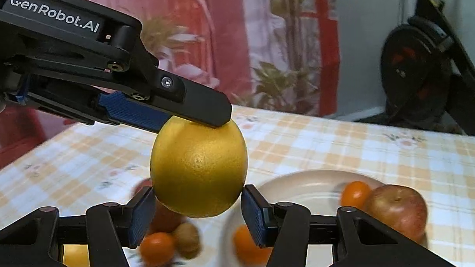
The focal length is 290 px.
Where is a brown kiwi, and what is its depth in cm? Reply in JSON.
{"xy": [187, 238], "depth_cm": 25.7}
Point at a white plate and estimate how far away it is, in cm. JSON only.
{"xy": [305, 185], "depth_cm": 29.9}
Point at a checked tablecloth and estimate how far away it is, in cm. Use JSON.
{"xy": [425, 158], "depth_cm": 31.0}
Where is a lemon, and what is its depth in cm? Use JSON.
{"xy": [199, 168], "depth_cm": 12.7}
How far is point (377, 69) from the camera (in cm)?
132.8
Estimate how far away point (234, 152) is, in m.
0.14
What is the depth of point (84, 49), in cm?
8.8
